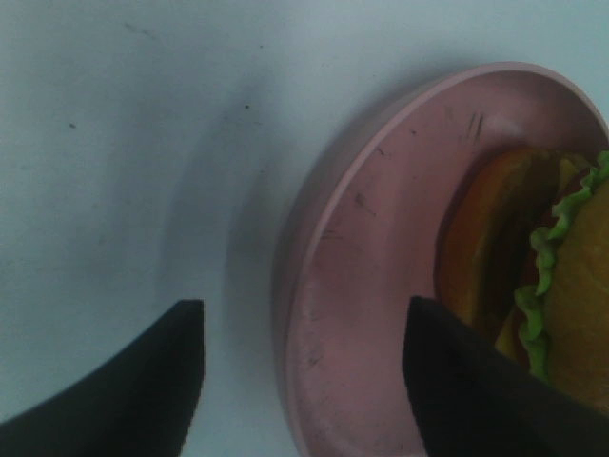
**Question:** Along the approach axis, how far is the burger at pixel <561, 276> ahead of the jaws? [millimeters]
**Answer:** 36 mm

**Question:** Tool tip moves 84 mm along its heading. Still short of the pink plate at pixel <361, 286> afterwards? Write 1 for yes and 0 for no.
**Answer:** 0

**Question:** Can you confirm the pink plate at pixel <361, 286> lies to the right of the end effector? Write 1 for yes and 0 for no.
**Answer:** 1

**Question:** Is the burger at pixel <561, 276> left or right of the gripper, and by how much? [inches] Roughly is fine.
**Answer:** right 3 in

